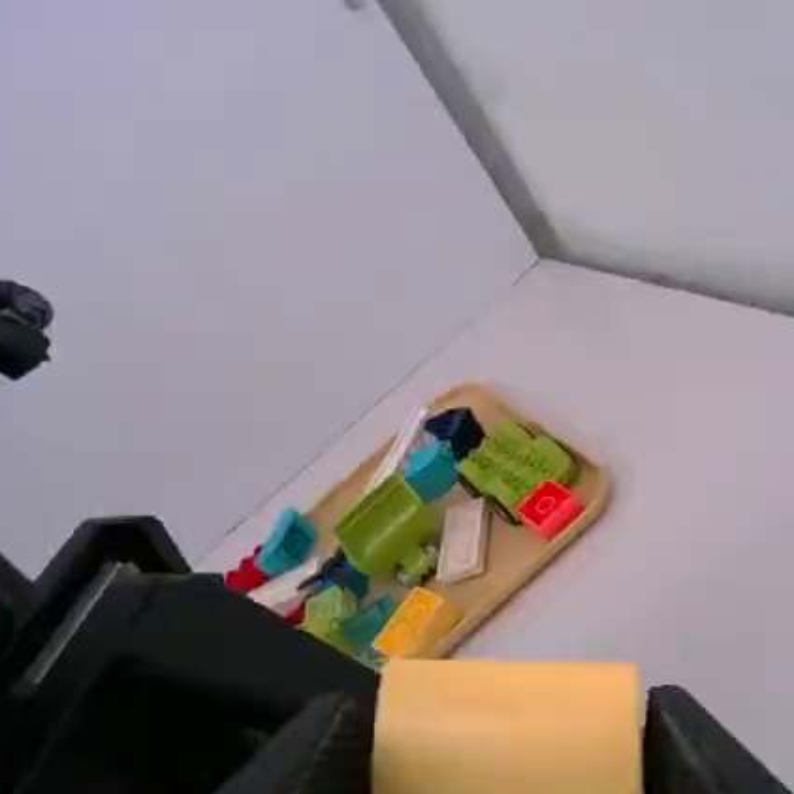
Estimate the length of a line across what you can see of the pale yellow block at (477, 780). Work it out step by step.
Real size: about 3.1 cm
Edges: (373, 780), (640, 780)
Size in pixels = 640 - 373 = 267 px
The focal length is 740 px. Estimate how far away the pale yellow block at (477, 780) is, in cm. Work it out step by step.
Depth = focal length * real size / size in pixels = 740 * 3.1 / 267 = 8.6 cm
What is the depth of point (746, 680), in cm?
34.2
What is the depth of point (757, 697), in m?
0.334
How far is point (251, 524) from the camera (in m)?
0.758
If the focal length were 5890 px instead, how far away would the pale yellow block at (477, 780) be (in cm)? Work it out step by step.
Depth = focal length * real size / size in pixels = 5890 * 3.1 / 267 = 68.4 cm
